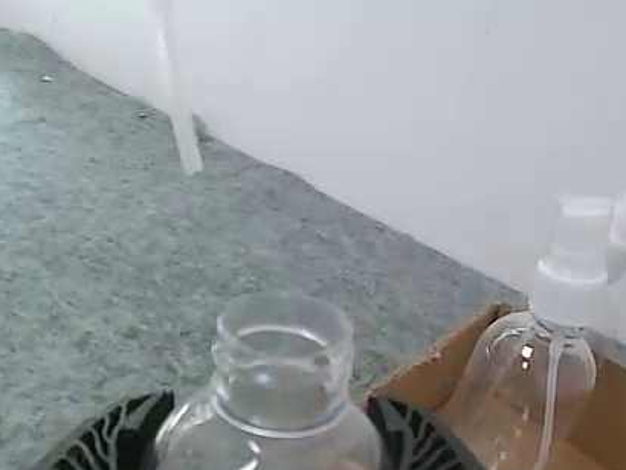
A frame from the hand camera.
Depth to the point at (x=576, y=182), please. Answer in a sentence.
The camera's distance to the point at (x=576, y=182) comes out to 46.3 centimetres.
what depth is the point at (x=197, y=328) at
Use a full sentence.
The distance from the camera to the point at (x=197, y=328) is 36.6 centimetres.
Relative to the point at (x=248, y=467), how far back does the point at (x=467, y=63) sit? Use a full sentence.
In this image, the point at (x=467, y=63) is behind the point at (x=248, y=467) by roughly 37.5 centimetres.
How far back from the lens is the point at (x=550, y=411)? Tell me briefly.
The point at (x=550, y=411) sits 25.7 centimetres from the camera.
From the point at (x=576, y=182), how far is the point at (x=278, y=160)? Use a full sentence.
Taking depth into account, the point at (x=576, y=182) and the point at (x=278, y=160) are 23.7 centimetres apart.
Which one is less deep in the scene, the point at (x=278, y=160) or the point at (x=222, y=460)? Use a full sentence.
Weighing the point at (x=278, y=160) against the point at (x=222, y=460) for camera distance, the nearer is the point at (x=222, y=460).
